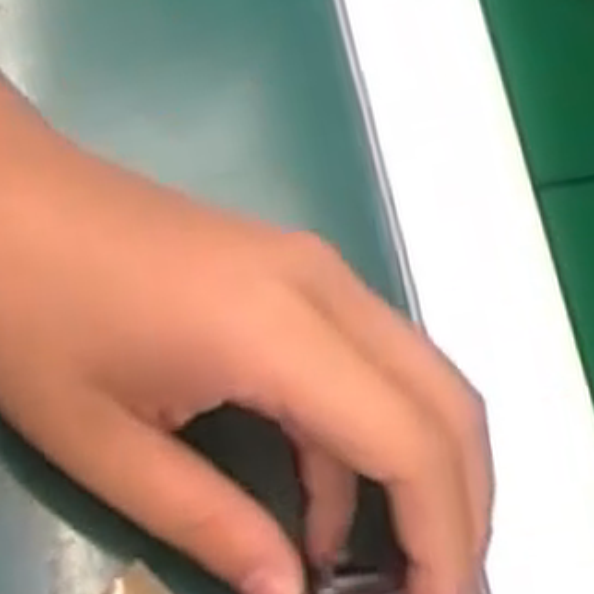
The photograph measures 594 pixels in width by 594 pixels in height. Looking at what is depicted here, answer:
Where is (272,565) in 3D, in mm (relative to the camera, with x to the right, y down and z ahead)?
(-6, 59, 305)

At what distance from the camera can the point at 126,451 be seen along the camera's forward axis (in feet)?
0.998

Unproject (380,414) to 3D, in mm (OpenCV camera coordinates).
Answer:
(17, 24, 285)

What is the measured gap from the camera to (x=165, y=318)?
0.954 ft

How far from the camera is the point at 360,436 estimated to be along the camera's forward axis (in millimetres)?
287

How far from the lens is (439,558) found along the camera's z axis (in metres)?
0.294

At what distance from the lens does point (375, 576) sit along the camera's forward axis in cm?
30.9

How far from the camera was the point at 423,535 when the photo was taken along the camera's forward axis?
0.292 m

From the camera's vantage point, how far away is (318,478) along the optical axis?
346mm

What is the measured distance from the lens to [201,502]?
1.000ft

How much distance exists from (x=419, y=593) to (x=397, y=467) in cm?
3.0

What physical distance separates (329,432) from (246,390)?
0.063ft

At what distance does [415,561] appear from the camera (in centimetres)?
29.6

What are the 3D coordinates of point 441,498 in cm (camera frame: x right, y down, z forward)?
(3.0, 4.2, 29.0)
